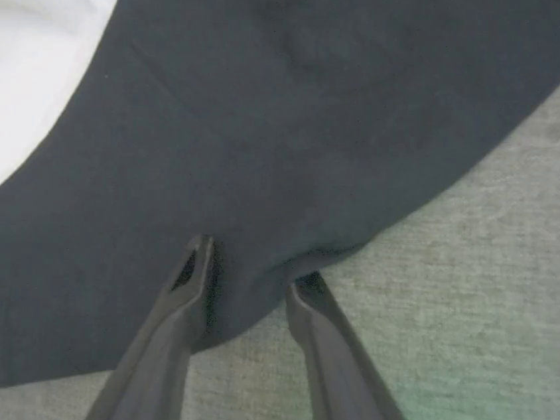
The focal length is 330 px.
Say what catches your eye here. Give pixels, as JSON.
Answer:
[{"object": "black hem", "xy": [240, 308]}]

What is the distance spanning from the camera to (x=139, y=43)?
0.124 m

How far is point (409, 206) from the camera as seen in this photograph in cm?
10.5

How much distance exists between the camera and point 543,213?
100 mm

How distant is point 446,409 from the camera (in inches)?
3.66

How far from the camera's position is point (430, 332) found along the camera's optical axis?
9.8 centimetres

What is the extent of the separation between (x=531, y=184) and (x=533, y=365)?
5.0cm

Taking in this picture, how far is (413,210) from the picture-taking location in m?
0.105

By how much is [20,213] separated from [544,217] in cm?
18.2

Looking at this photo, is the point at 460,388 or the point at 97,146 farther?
the point at 97,146

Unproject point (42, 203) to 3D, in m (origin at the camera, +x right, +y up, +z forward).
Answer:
(-0.098, 0.003, 0.122)

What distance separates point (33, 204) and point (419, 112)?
0.478ft

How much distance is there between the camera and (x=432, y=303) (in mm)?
100

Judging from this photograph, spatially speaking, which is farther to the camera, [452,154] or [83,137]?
[83,137]

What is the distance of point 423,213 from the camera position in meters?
0.105

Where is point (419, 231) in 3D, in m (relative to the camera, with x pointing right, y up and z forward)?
(0.041, -0.007, 0.105)

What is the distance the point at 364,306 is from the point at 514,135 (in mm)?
67
